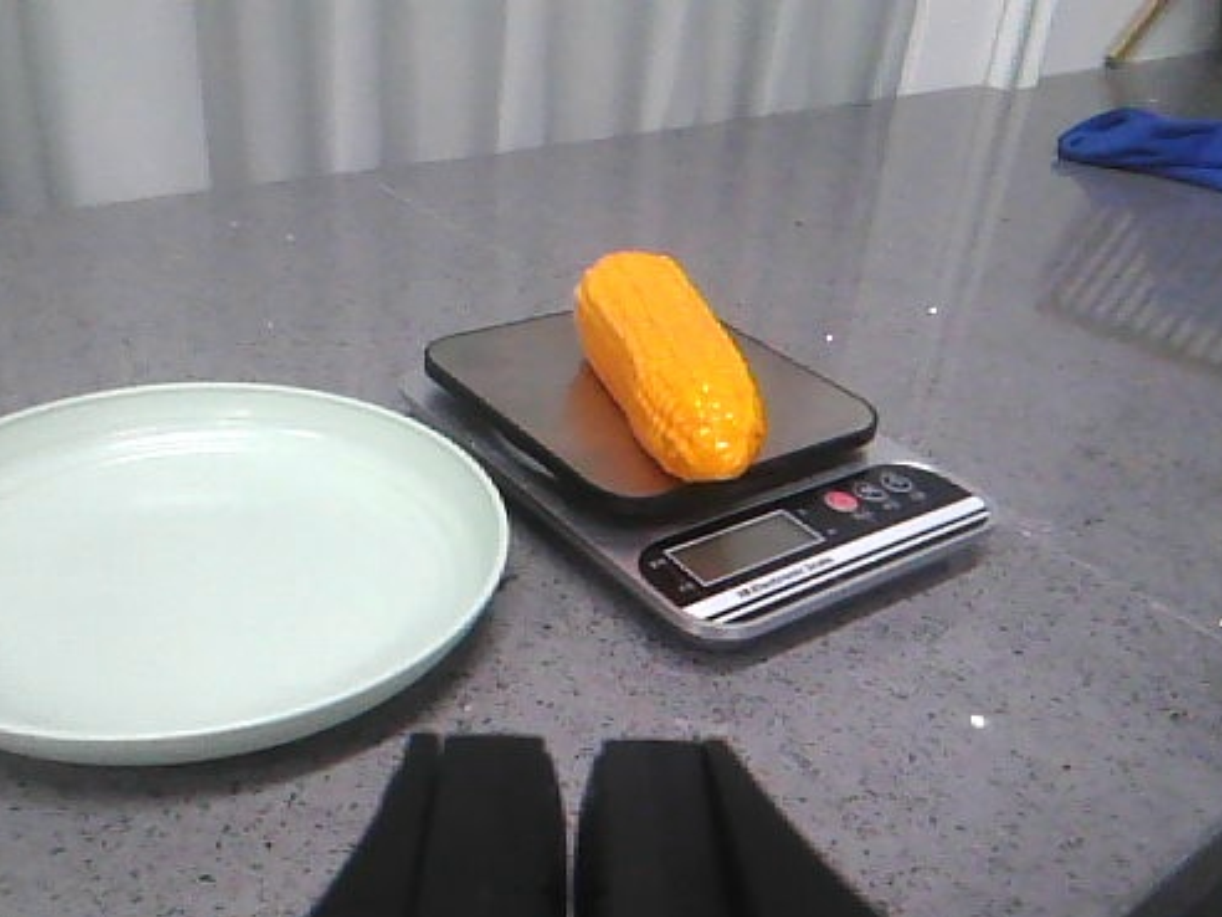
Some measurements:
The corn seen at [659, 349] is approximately 2 inches in width.
